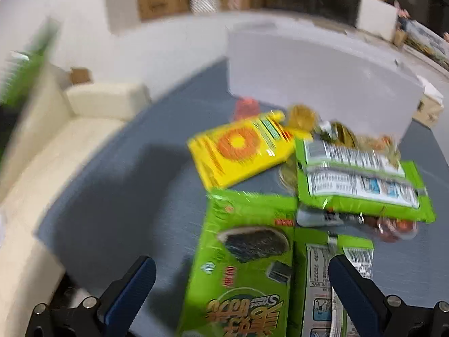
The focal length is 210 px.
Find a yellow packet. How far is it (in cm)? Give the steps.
Pixel: (228, 153)
Edges: (196, 167), (288, 132)
Span in the image = √((288 - 196)² + (167 - 132)²) = 98 px
True span ≈ 10.8 cm
Distance from the camera = focal length × true span / span in the image = 210 × 10.8 / 98 = 23.1 cm
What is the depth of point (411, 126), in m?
0.31
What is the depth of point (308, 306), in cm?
12.5
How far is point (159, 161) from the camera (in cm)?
22.8
